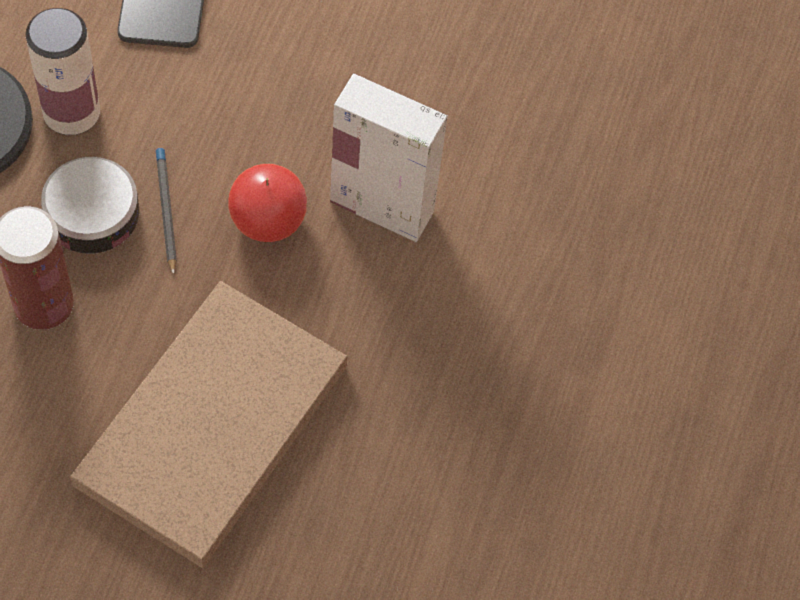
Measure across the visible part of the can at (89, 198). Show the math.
Real size ≈ 8.9 cm
Endpoints: (69, 161), (115, 246)
Size in the image = √((115 - 69)² + (246 - 161)²) = 97 px
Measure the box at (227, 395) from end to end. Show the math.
Real size ≈ 22.2 cm
Endpoints: (135, 524), (282, 318)
Size in the image = √((282 - 135)² + (524 - 318)²) = 253 px
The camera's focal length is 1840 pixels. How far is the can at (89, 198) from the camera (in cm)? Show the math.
Depth = focal length · real size / size in the image = 1840 · 8.9 / 97 = 168.8 cm
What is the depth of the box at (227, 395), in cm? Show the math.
Depth = focal length · real size / size in the image = 1840 · 22.2 / 253 = 161.5 cm
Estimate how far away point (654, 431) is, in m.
1.608
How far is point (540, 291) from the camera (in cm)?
166.3
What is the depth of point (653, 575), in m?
1.549
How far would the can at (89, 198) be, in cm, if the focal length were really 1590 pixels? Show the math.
Depth = focal length · real size / size in the image = 1590 · 8.9 / 97 = 145.9 cm
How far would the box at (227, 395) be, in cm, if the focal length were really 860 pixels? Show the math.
Depth = focal length · real size / size in the image = 860 · 22.2 / 253 = 75.5 cm
